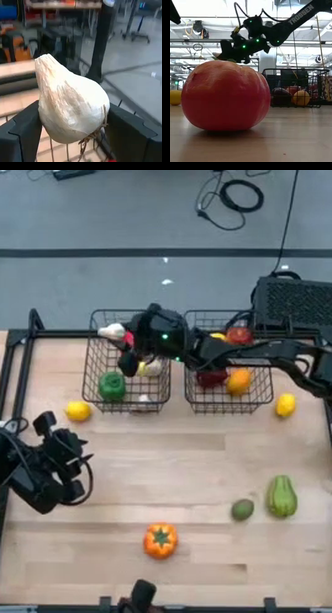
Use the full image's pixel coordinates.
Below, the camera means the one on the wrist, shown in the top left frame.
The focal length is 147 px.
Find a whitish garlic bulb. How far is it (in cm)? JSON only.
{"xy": [68, 106], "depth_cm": 8.5}
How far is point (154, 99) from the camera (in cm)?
178.1
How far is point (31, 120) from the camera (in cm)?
7.4
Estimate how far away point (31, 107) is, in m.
0.091
